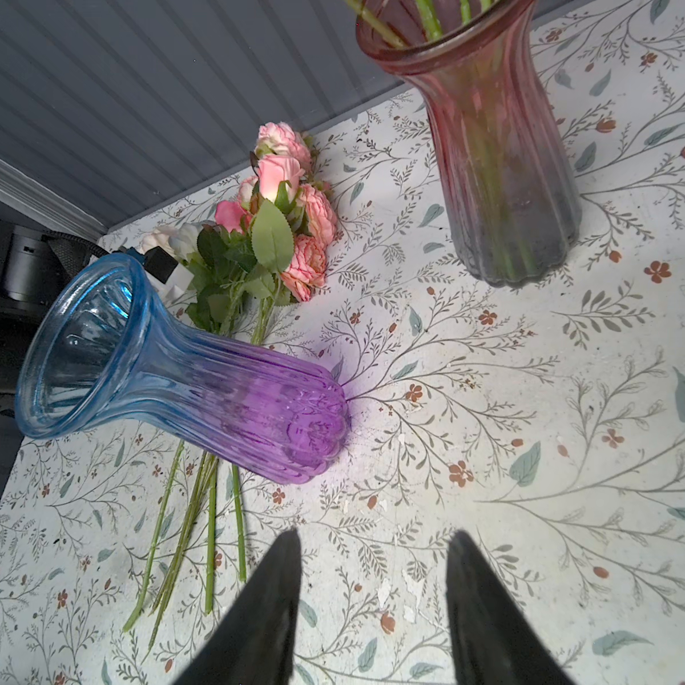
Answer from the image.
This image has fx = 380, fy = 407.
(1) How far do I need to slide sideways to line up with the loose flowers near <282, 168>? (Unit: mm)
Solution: It's 92 millimetres to the left.
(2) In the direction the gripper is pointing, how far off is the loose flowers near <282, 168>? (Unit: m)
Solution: Looks like 0.381 metres.
